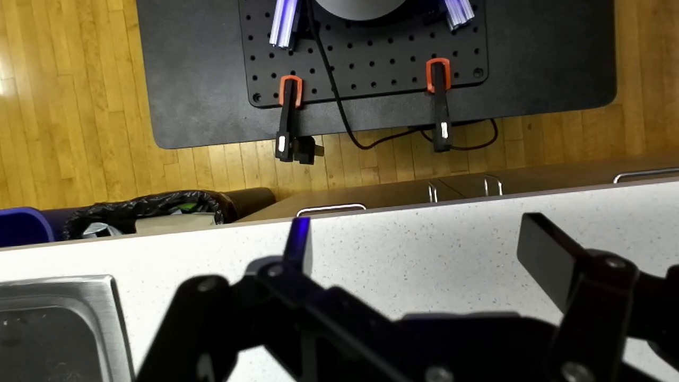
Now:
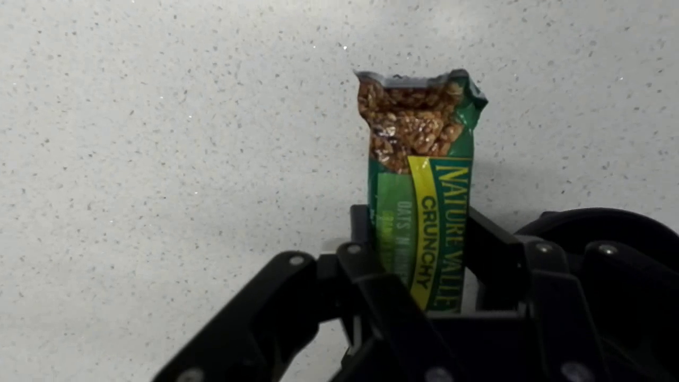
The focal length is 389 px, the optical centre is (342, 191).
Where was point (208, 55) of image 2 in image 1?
hidden
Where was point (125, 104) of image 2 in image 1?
hidden
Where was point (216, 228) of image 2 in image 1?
out of view
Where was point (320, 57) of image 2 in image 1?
hidden
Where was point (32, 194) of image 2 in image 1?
out of view
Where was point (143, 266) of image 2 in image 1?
out of view
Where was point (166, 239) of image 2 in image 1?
out of view
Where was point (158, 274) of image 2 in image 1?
out of view
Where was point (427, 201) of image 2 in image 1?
out of view
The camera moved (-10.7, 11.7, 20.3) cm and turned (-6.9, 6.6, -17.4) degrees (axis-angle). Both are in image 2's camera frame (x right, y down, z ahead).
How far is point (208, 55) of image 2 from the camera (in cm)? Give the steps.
In image 1: hidden, so can't triangulate
Depth ~ 25.5 cm
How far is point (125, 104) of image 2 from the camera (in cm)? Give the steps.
In image 1: hidden, so can't triangulate
Depth ~ 26.2 cm
